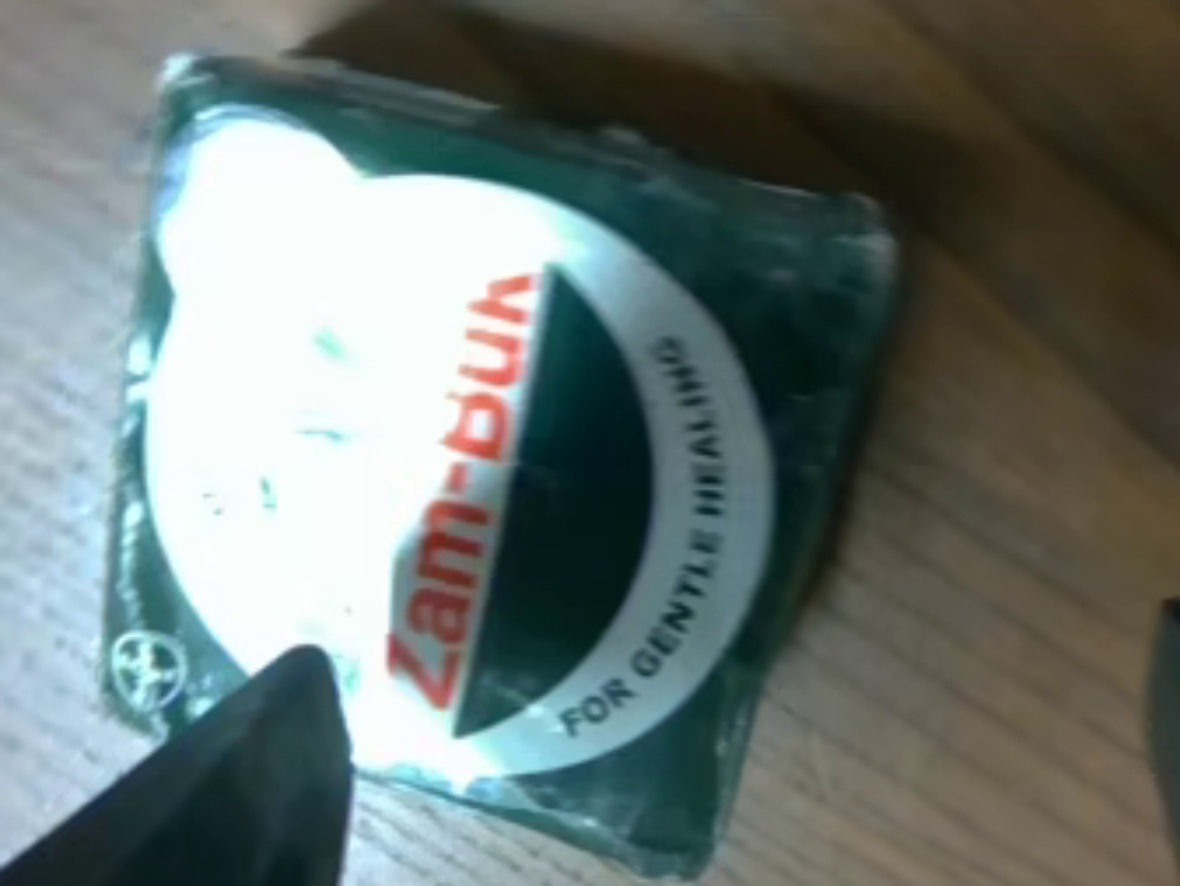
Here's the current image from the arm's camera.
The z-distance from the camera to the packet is 95 millimeters.
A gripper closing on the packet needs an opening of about 62 millimeters.
